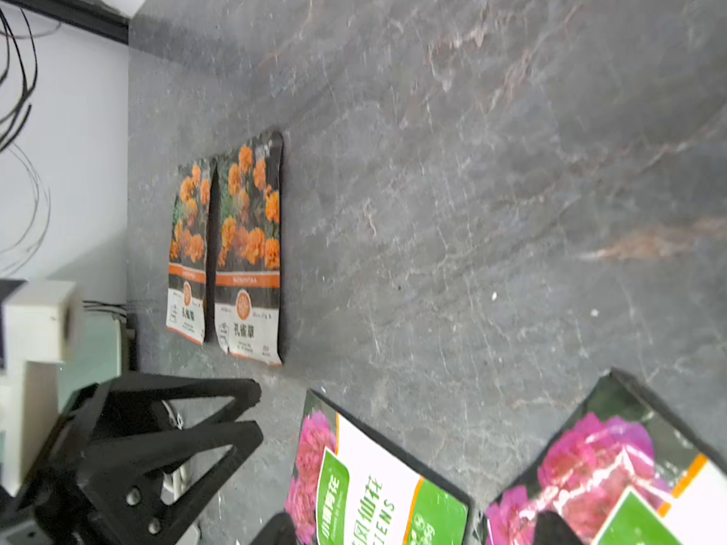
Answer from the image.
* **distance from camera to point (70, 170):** 69.9 centimeters
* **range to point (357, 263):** 27.3 centimeters
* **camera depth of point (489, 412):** 19.6 centimeters
